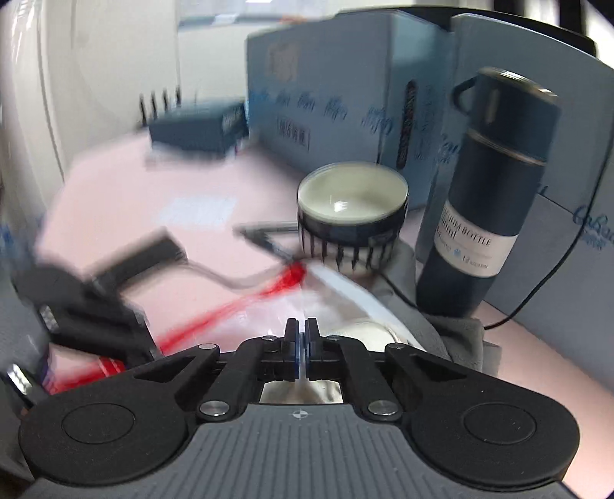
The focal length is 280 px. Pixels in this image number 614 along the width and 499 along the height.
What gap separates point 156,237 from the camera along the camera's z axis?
1.141ft

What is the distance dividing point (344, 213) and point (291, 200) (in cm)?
13.4

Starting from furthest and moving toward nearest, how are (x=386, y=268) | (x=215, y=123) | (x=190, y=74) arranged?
(x=190, y=74), (x=215, y=123), (x=386, y=268)

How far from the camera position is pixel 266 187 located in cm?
47.2

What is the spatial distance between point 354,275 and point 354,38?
0.288 metres

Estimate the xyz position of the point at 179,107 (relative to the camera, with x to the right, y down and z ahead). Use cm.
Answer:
(-29.2, -36.7, 59.5)

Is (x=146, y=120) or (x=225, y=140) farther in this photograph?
(x=146, y=120)

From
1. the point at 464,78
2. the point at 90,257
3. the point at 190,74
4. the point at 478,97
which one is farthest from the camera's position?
the point at 190,74

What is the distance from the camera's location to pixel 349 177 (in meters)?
0.326

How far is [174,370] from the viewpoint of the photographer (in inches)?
2.94

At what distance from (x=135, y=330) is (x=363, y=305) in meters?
0.169

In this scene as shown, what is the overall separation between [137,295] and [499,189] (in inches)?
13.54

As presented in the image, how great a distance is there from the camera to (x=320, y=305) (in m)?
0.257

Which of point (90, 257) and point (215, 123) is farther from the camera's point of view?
point (215, 123)

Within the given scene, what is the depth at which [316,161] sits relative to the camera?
1.525 ft

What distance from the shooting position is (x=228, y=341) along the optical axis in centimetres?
22.5

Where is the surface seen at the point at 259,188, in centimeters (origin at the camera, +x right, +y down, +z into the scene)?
(-6.5, -11.5, 47.2)

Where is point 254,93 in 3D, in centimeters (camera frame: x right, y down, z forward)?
(-10.2, -38.3, 59.2)

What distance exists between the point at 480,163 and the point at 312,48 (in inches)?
13.38

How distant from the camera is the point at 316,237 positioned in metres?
0.275

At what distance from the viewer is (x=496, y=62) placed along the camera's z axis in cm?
15.4

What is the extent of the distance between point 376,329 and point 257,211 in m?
0.268
